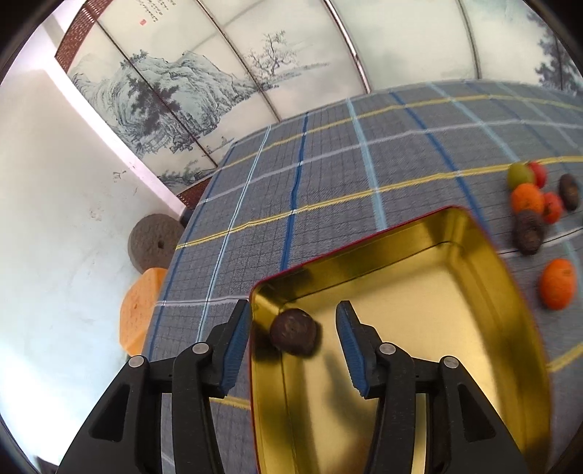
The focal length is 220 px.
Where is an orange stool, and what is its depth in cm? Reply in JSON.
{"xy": [140, 298], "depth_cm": 58.6}
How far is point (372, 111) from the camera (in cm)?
30.2
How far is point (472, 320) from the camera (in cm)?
11.3
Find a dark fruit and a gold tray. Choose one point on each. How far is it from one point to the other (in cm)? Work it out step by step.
Dark fruit: at (294, 330), depth ≈ 14.4 cm
Gold tray: at (430, 282), depth ≈ 14.2 cm
Gap across the image ≈ 10.5 cm
Depth gap = 14.4 − 14.2 = 0.2 cm
Straight-line distance = √(gap across the image² + depth gap²) = √(10.5² + 0.2²) = 10.5 cm
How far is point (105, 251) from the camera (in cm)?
105.2
